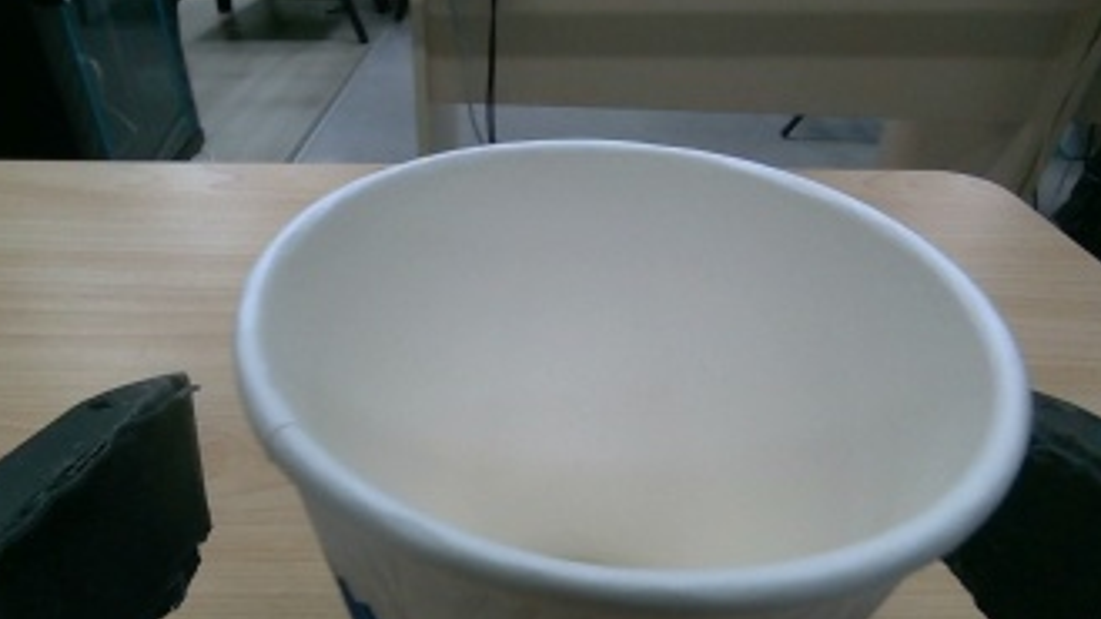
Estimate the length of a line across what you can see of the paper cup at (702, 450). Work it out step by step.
Real span ≈ 5.6 cm
Edges: (266, 450), (1025, 450)
Apparent span = 1025 − 266 = 759 px
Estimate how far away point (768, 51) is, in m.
1.321
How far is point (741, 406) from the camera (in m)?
0.112
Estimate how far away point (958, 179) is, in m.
0.326
